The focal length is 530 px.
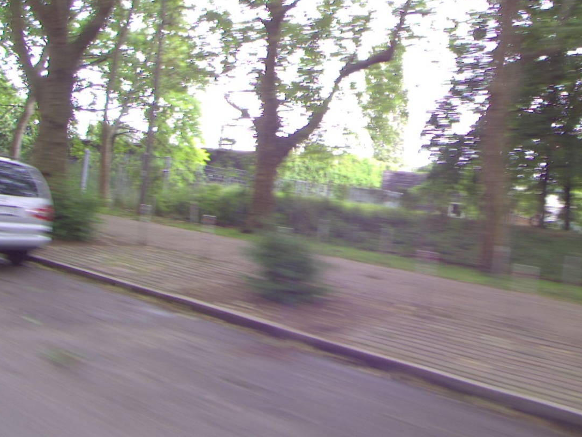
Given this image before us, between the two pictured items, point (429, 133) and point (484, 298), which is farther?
point (429, 133)

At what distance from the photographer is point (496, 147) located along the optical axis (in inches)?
509

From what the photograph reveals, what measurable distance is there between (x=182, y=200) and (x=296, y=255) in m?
14.8

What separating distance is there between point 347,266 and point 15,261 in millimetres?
6811

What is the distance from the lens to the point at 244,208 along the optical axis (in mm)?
21665

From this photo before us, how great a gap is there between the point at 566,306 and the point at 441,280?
2.87m

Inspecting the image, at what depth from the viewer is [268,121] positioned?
1794 cm

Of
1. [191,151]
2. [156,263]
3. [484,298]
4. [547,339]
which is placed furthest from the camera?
[191,151]

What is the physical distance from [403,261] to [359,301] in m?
6.27

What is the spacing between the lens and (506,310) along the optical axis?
9.06m

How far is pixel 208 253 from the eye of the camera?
12.7 metres

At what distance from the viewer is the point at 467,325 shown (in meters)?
7.57

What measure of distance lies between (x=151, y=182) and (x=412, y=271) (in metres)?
13.7

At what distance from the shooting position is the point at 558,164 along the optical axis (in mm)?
17464

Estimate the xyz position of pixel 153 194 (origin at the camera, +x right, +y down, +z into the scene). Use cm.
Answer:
(-567, -98, 2304)

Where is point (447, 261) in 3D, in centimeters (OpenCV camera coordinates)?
(459, 122, 1503)

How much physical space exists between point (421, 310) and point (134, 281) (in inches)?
182

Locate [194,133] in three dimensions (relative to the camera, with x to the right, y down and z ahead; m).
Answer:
(-6.41, -5.53, 36.94)

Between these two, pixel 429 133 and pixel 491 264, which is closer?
pixel 491 264

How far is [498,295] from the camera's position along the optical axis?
10657 mm

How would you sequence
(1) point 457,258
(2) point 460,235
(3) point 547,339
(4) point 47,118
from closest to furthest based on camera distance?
(3) point 547,339 < (4) point 47,118 < (1) point 457,258 < (2) point 460,235

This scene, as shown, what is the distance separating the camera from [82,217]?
12153 mm

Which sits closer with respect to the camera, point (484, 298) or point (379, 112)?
point (484, 298)
